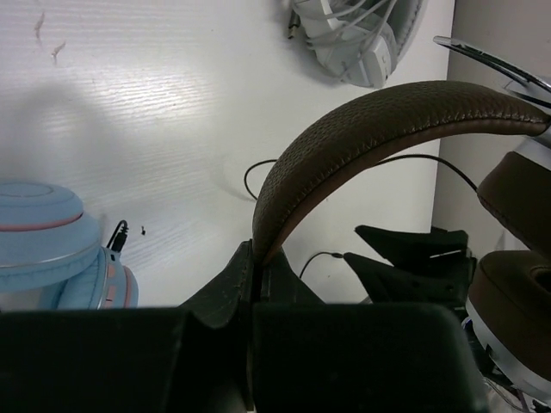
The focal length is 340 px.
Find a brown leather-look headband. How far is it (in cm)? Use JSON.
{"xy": [393, 120], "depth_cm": 9.9}
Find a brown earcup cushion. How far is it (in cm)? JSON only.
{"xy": [510, 294], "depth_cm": 14.9}
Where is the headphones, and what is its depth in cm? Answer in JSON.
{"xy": [52, 251], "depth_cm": 20.4}
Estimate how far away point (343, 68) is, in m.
0.40
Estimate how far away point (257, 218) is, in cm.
11.7
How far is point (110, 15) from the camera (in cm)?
26.1
